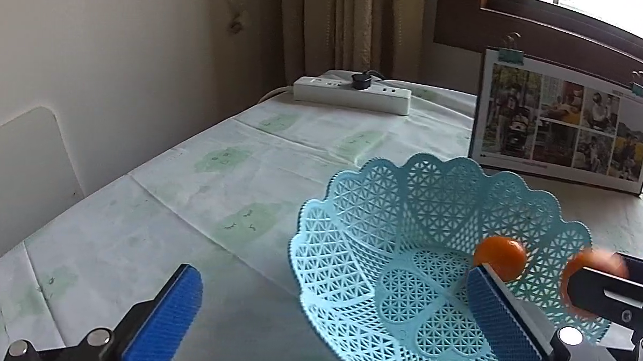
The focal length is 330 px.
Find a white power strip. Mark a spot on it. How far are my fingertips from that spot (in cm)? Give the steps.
Where the fingertips would meet: pixel (331, 261), depth ≈ 13.1 cm
White power strip: pixel (350, 92), depth ≈ 49.9 cm
Ahead = object depth - fingertip depth = 49.9 - 13.1 = 36.8 cm
Right of the fingertips ≈ 3.0 cm
Down from the fingertips ≈ -16.3 cm
Straight-line distance = sqrt(ahead^2 + right^2 + down^2) = sqrt(36.8^2 + 3.0^2 + (-16.3)^2) = 40.4 cm
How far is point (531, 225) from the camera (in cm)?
23.6
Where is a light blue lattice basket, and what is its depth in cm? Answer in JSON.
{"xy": [335, 232], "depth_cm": 23.2}
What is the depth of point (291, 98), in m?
0.539
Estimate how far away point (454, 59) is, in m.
0.799
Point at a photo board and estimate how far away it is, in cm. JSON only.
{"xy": [563, 127], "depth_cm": 33.6}
